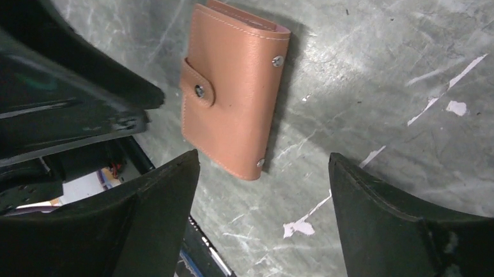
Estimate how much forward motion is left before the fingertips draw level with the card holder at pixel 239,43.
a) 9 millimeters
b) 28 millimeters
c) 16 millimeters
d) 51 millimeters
d
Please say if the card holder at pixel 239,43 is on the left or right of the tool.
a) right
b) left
b
